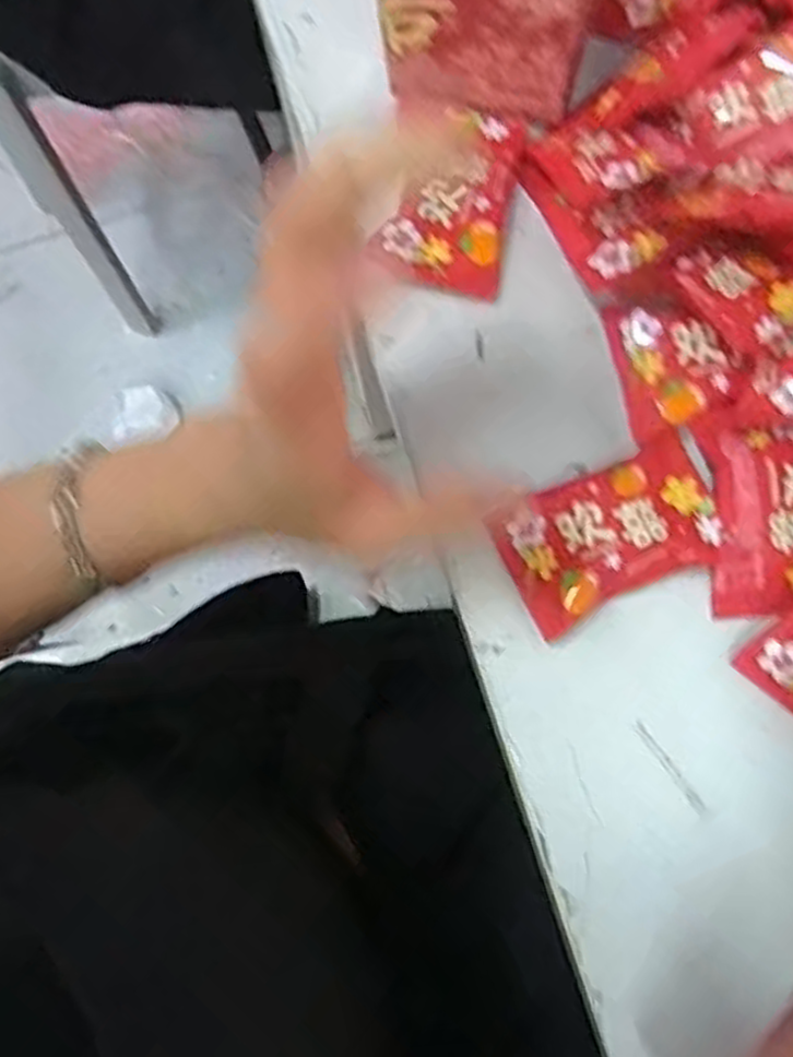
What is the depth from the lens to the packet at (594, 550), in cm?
30.8
